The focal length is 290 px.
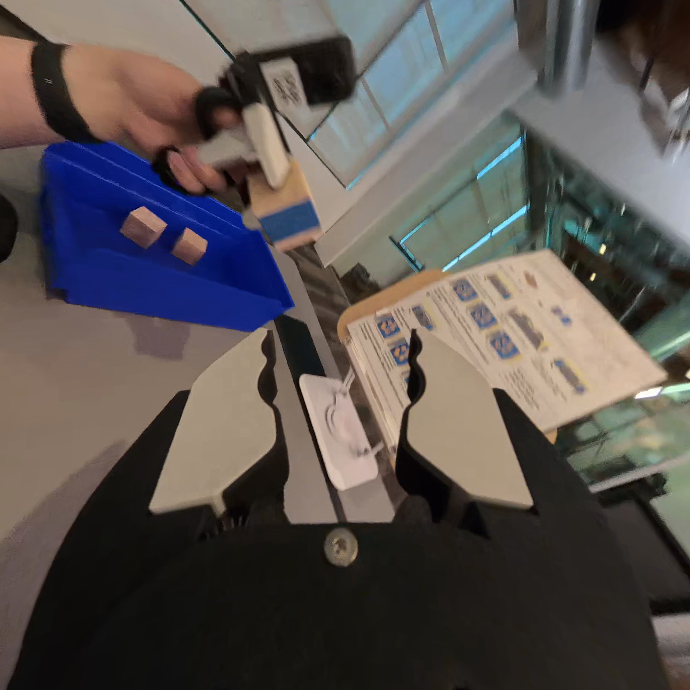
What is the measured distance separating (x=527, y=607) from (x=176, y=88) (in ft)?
1.076

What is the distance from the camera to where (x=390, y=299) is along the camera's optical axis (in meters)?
0.535

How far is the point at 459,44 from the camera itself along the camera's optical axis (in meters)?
2.636

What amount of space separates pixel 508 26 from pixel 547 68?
1.963 feet

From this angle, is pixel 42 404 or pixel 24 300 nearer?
pixel 42 404

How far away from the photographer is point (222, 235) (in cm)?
55.9

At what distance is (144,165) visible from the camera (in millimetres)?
414

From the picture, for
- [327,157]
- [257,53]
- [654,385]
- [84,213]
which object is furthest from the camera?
[327,157]

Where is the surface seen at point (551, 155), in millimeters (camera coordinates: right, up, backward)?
(2333, 2138, -3265)

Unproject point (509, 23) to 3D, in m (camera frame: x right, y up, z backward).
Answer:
(1.488, 2.907, -2.620)

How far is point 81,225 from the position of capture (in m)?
0.389

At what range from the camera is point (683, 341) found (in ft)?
11.357

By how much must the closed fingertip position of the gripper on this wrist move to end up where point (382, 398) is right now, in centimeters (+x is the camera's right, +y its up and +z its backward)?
(6.1, -9.2, -31.7)

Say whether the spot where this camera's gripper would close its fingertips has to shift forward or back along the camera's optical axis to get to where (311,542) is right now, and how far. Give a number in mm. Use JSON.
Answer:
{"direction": "back", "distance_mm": 95}

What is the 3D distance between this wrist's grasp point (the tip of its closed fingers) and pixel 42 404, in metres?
0.297

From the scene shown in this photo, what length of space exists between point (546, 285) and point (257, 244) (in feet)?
1.776

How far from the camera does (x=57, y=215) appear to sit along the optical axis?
1.030ft

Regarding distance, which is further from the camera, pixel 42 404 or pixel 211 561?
pixel 42 404

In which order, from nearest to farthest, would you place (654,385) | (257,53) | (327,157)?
(257,53) < (654,385) < (327,157)

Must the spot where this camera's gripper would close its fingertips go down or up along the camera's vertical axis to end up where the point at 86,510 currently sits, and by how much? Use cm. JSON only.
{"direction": "down", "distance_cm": 4.0}

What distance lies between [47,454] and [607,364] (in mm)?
683

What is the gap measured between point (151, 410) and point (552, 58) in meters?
3.634

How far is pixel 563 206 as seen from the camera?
3733 mm

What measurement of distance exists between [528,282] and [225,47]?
2817mm

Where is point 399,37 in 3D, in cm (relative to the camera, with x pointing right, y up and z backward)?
(45.4, 257.5, -242.7)

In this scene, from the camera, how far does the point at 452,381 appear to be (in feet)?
0.309

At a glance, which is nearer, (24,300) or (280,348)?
(24,300)
